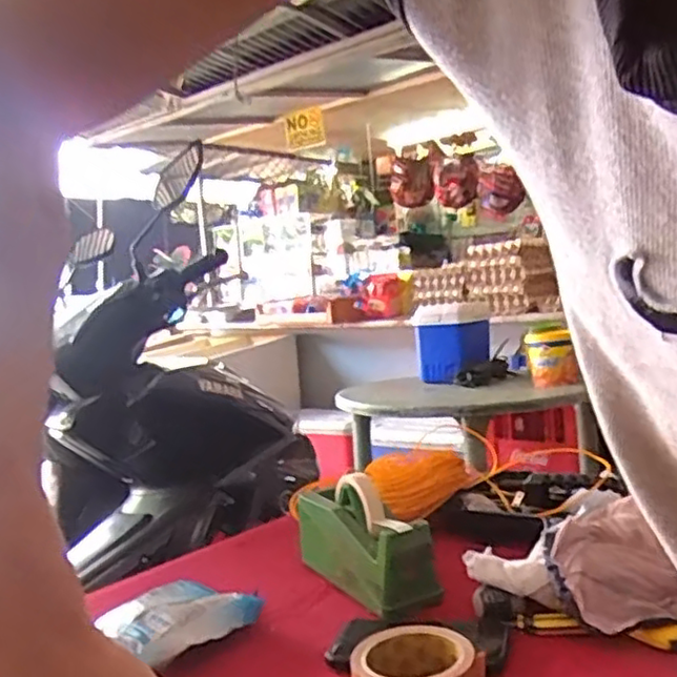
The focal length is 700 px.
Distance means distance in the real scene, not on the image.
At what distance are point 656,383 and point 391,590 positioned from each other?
0.545 m

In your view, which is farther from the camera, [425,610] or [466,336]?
[466,336]

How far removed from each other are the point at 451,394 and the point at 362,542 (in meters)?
1.695

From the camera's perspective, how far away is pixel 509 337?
274.8 centimetres

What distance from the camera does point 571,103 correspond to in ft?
0.641

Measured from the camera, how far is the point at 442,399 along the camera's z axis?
234.6 cm

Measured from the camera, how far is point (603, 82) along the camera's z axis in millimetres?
174

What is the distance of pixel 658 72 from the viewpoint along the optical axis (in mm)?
139

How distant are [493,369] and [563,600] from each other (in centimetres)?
184.9

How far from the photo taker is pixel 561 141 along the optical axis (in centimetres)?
20.6

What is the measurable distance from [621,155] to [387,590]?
2.032 ft

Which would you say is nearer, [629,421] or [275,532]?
[629,421]

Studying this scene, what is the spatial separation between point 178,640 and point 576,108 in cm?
60.2

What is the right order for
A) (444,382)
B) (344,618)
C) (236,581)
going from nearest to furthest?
(344,618) → (236,581) → (444,382)

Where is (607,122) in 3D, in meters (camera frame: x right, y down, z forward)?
(0.069, -0.055, 0.180)

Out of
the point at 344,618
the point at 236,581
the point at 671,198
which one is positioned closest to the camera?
the point at 671,198

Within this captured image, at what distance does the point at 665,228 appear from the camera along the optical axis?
17.8 centimetres

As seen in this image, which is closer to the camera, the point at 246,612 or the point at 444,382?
the point at 246,612

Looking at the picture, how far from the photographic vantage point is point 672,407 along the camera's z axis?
24.2 cm

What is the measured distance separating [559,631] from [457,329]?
6.628 feet

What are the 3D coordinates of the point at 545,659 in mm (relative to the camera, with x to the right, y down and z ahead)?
(186, 290, 611)

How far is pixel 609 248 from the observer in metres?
0.205

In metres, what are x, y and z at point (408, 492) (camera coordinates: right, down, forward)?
(0.095, 0.210, 0.940)
